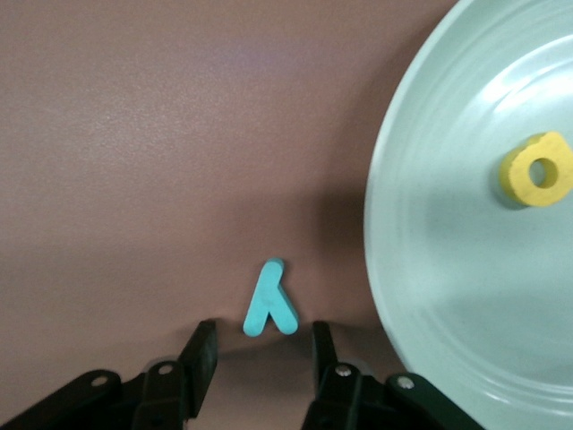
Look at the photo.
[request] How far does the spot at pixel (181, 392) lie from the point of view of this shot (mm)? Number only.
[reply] 105
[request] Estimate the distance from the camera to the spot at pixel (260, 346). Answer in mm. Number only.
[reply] 157
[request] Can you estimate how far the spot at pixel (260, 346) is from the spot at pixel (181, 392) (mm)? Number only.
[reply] 56
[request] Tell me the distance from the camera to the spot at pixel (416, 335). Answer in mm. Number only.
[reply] 136
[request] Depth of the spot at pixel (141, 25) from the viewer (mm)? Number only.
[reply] 140
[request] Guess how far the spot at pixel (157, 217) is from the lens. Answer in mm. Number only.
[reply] 151
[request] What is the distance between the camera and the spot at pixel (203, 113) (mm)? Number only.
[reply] 144
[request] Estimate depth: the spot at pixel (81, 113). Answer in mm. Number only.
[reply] 146
